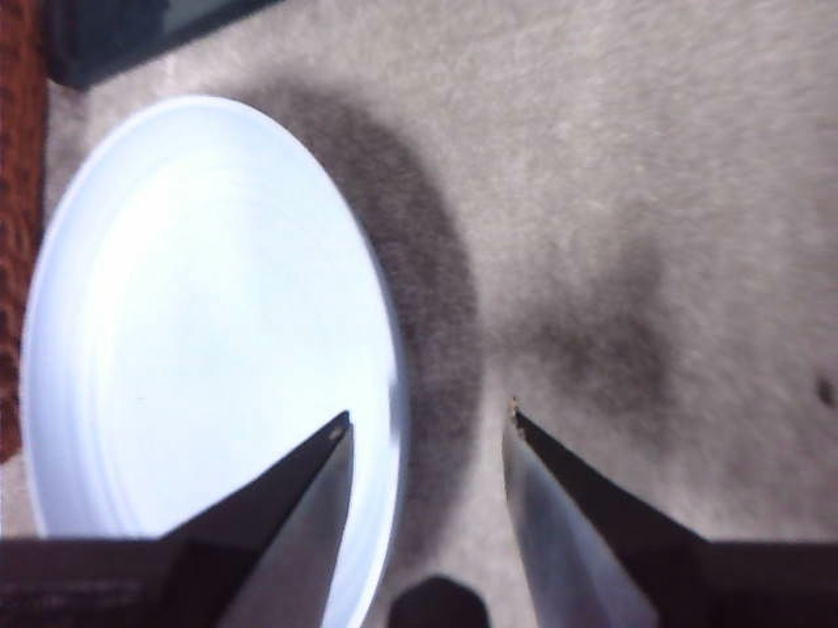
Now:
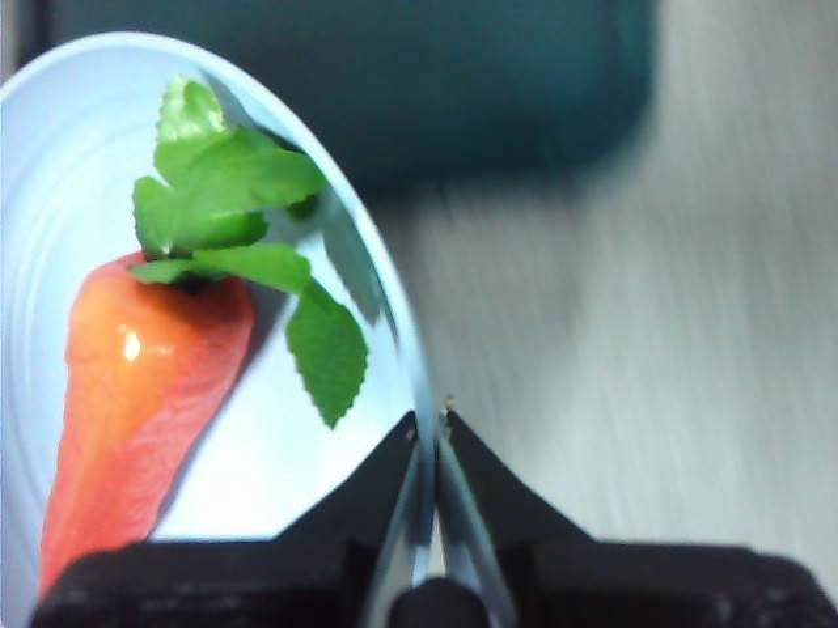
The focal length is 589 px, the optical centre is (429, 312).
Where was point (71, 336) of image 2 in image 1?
out of view
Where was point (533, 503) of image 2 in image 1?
on the gripper
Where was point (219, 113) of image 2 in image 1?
out of view
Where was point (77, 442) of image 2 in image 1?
out of view
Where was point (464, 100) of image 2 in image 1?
out of view
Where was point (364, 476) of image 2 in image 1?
on the gripper
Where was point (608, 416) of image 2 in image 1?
[573, 153]
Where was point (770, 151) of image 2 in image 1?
out of view
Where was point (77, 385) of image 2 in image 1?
out of view
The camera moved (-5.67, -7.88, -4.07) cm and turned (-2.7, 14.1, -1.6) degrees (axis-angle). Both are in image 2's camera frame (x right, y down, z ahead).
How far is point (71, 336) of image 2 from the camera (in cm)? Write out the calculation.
Same point in image 1: out of view, so can't triangulate
Estimated depth ≈ 15.6 cm
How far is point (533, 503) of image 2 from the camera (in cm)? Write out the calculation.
Same point in image 1: it moves with the camera, so can't triangulate
Estimated depth ≈ 9.0 cm
